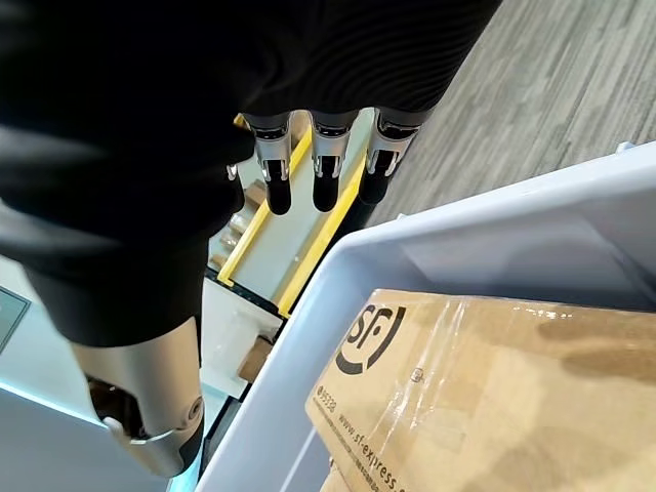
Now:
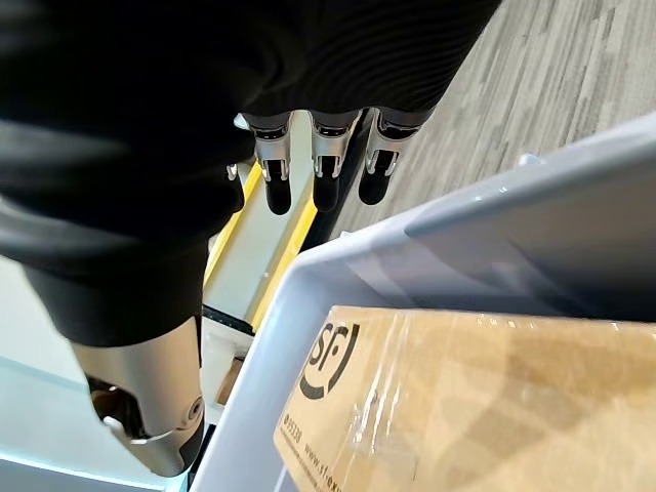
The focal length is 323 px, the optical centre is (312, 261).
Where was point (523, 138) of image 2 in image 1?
[587, 139]
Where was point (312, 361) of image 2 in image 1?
[350, 339]
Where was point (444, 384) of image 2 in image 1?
[500, 368]
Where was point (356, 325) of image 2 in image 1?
[402, 308]
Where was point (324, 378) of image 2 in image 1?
[363, 355]
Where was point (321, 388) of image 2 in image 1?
[359, 365]
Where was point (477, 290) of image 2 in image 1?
[545, 279]
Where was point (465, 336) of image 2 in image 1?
[528, 323]
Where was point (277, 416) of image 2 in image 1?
[308, 388]
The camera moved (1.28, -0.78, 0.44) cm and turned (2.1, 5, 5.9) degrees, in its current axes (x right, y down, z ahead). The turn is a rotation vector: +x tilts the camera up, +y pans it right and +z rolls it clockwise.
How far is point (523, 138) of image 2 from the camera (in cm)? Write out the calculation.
Match in image 1: (587, 139)
Lens distortion: small
Corrected for the turn = (587, 139) rotated by (-2.1, -5, -5.9) degrees = (526, 136)
Shift in x = 526 - 523 = 3 px, too small to triangulate
Depth ~ 65.5 cm
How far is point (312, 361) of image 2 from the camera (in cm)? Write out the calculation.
Match in image 1: (350, 339)
Lens distortion: small
Corrected for the turn = (350, 339) rotated by (-2.1, -5, -5.9) degrees = (330, 348)
Shift in x = 330 - 312 = 18 px
Pixels from centre = 330 - 312 = 18 px
Depth = (focal length * move right - pixels from centre * move ahead) / shift = (323 * 1.28 - 18 * 0.44) / 18 = (413.44 - 7.92) / 18 = 405.52 / 18 = 22.5 cm
